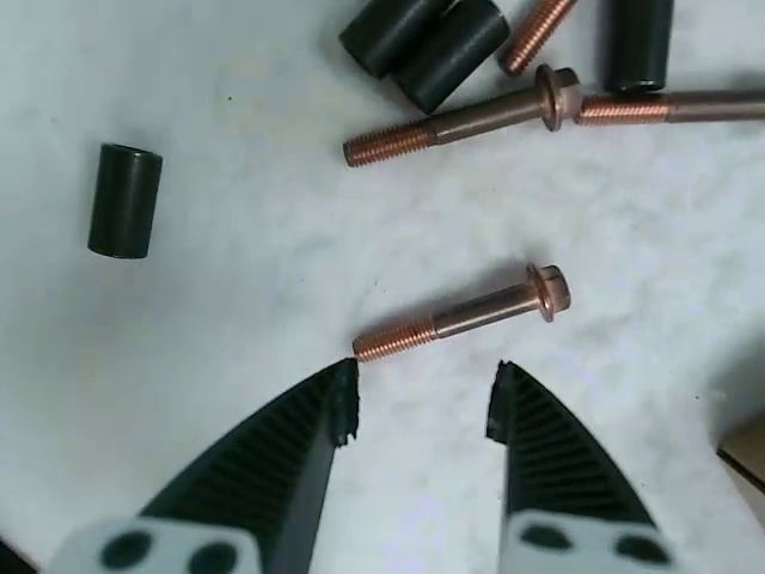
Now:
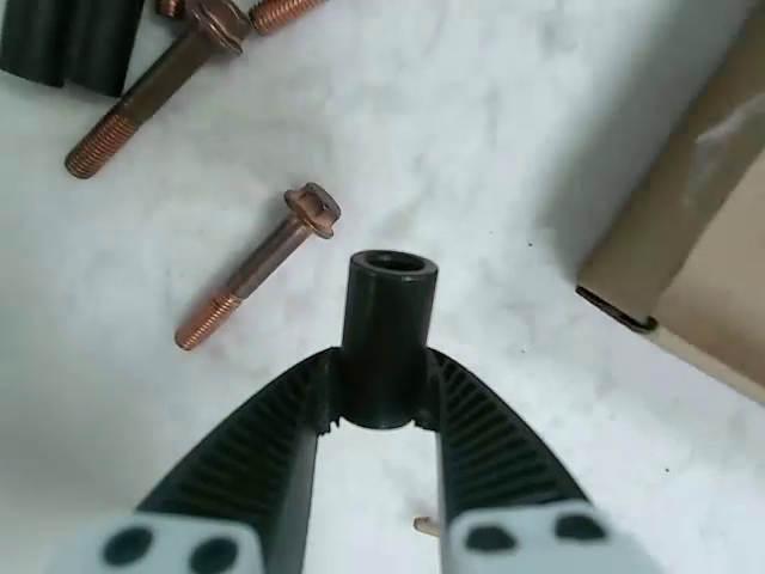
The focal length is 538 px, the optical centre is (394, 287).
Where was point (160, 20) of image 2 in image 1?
[494, 71]
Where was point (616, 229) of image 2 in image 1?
out of view
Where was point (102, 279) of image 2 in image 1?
[310, 261]
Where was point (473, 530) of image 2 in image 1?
on the gripper
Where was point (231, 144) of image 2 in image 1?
[495, 198]
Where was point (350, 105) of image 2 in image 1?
[614, 214]
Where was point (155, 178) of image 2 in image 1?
[411, 196]
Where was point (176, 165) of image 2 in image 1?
[436, 193]
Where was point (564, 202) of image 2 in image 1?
[742, 374]
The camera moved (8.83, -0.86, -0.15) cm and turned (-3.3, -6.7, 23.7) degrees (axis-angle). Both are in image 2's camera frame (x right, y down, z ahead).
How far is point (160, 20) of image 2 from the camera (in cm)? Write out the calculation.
Match in image 1: (494, 71)
Lens distortion: small
Without the rotation = (494, 71) rotated by (3.3, 6.7, -23.7) degrees = (455, -6)
Disparity in x = 455 − 160 = 295 px
Pixels from centre = 455 − 394 = 61 px
Depth = (focal length × move right − pixels from centre × move ahead) ÷ disparity = (538 × 8.83 − 61 × (-0.15)) ÷ 295 = (4750.54 − (-9.15)) ÷ 295 = 4759.69 ÷ 295 = 16.1 cm
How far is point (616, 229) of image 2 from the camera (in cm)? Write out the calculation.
Match in image 1: out of view, so can't triangulate
Depth by eye ≈ 17.6 cm
